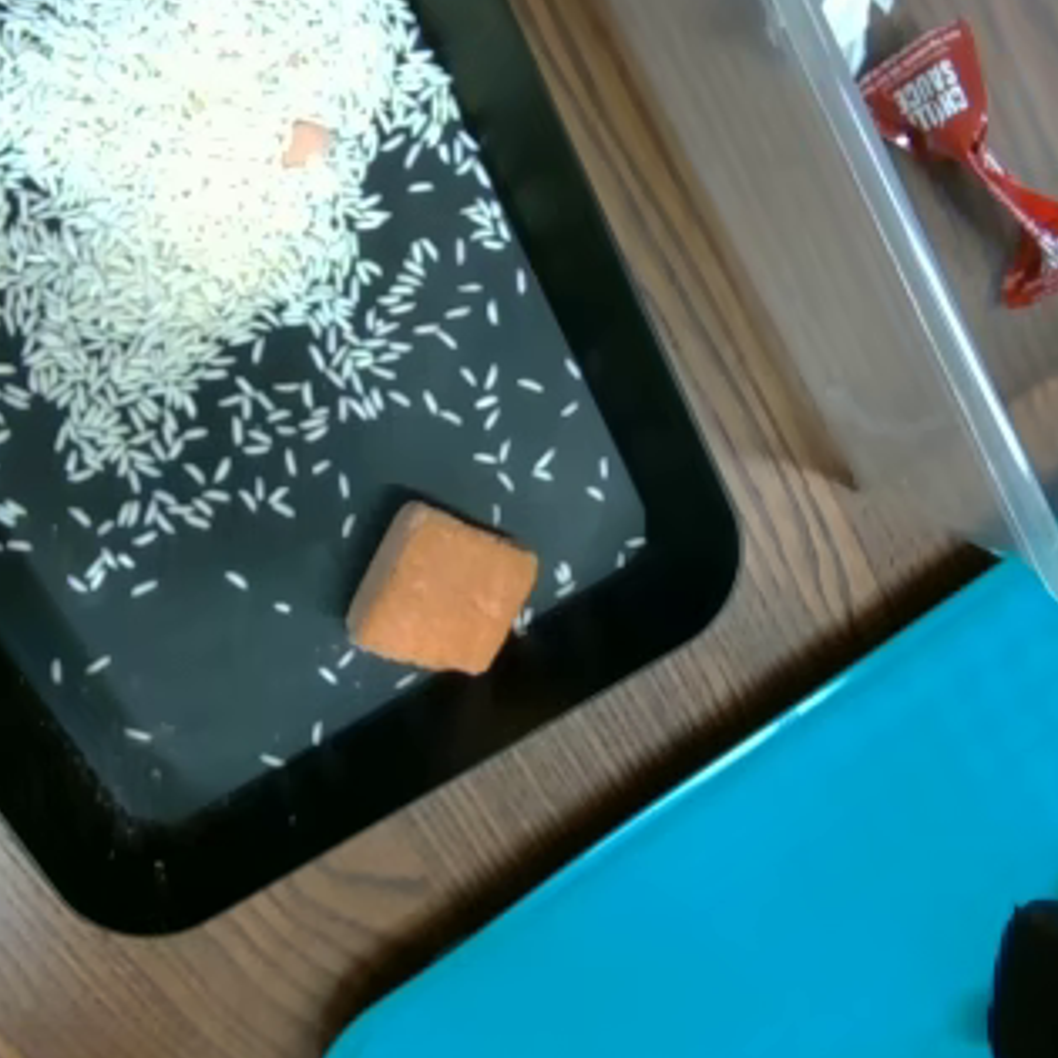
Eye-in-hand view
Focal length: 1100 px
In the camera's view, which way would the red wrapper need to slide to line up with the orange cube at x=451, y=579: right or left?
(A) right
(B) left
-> B
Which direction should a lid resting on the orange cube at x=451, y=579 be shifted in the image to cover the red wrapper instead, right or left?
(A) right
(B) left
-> A
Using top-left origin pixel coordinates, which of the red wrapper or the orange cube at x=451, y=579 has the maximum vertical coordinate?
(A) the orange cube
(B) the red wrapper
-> A
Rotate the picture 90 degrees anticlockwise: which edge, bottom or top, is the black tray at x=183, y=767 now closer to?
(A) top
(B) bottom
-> B
